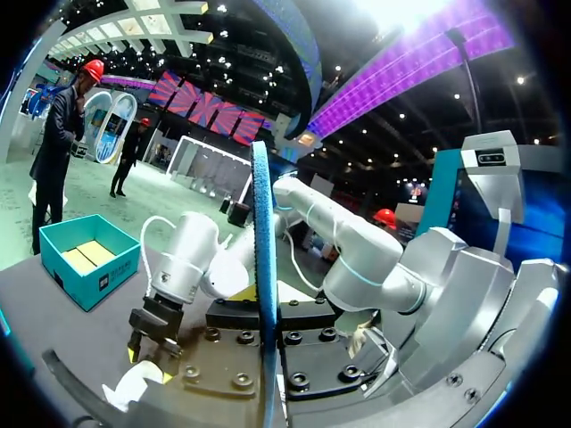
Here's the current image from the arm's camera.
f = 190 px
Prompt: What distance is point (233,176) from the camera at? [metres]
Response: Approx. 6.95m.

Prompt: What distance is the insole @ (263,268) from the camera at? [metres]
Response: Approx. 0.08m.

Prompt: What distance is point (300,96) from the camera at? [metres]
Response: Approx. 4.65m.

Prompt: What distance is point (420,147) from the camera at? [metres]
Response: Approx. 5.16m.

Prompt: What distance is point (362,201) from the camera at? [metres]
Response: Approx. 6.86m.

